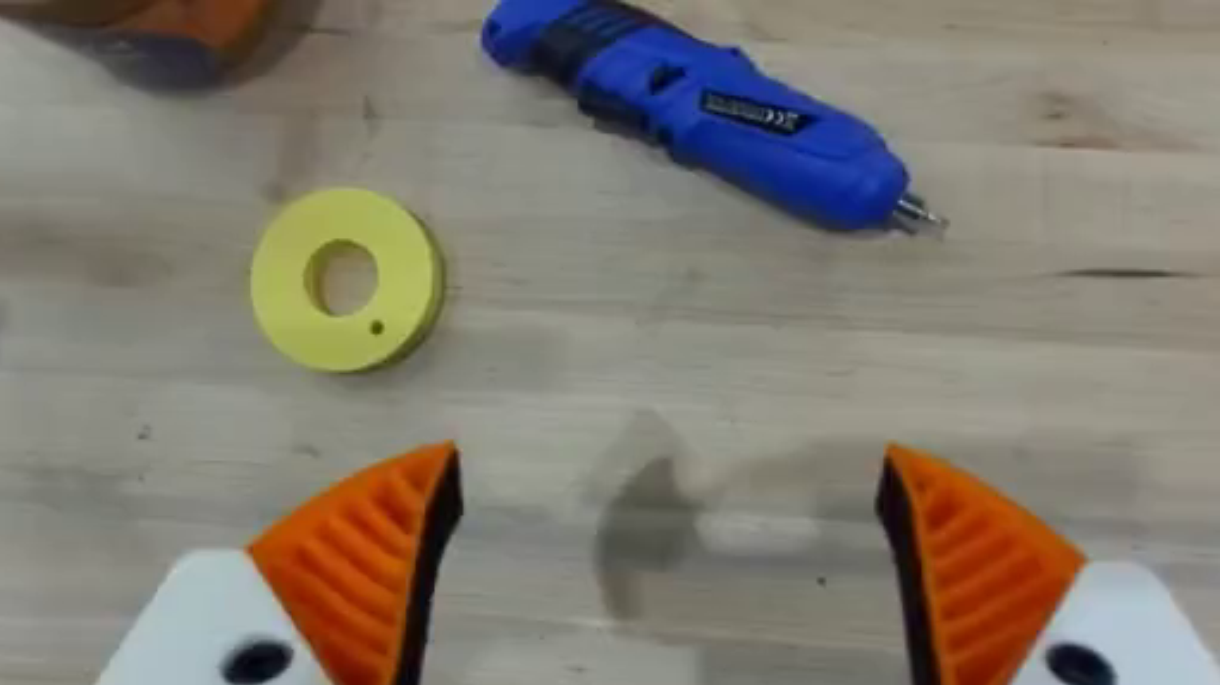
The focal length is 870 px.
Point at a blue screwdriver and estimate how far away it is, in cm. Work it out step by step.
Location: (695, 108)
Edge pixels: (690, 166), (746, 58)
Apparent span = √((746 - 690)² + (166 - 58)²) = 122 px
Physical span ≈ 5.2 cm
Distance from the camera = focal length · physical span / apparent span = 870 · 5.2 / 122 = 37.1 cm
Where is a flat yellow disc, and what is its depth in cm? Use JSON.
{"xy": [344, 278], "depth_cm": 42.4}
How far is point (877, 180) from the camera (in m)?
0.367
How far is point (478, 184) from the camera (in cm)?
42.4
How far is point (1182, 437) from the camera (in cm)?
39.1
